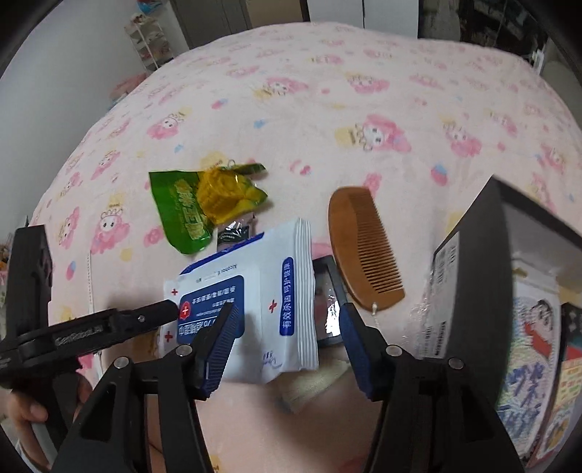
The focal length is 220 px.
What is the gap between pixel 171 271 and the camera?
21.2cm

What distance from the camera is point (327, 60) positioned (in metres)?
0.37

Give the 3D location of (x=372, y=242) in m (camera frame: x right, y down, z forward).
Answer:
(0.072, -0.005, 0.183)

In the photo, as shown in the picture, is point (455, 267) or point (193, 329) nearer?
point (455, 267)

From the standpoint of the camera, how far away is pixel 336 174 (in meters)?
0.23

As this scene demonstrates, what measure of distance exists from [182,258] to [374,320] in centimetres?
19.2

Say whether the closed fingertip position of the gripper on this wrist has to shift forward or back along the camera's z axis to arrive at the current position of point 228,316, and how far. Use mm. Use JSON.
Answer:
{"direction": "back", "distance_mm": 25}

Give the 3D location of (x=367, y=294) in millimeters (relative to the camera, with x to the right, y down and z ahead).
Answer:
(62, 36, 165)

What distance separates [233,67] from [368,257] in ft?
1.82

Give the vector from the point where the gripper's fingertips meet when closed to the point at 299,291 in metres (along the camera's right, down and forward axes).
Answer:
(0.006, -0.012, -0.002)

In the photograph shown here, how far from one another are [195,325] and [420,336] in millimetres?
182

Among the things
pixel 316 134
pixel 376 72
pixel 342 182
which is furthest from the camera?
pixel 376 72

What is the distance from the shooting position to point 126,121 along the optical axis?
0.41 meters

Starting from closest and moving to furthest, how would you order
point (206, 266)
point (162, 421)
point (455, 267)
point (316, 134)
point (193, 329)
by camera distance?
point (162, 421) → point (455, 267) → point (193, 329) → point (206, 266) → point (316, 134)

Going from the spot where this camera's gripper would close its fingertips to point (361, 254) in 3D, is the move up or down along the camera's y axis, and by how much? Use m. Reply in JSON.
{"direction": "up", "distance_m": 0.032}

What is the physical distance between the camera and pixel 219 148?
0.904ft

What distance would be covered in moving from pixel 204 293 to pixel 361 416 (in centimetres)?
15.9

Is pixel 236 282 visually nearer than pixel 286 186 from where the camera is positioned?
Yes

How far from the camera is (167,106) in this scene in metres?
0.37

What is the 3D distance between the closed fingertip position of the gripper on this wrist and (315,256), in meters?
0.07

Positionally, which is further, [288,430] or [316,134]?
[316,134]

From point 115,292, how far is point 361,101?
430 mm

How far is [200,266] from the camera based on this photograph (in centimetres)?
18.2

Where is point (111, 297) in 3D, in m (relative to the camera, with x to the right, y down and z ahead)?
(-0.213, 0.058, 0.203)

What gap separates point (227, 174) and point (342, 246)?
142 millimetres

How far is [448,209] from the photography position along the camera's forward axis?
195mm

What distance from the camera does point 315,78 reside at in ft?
1.08
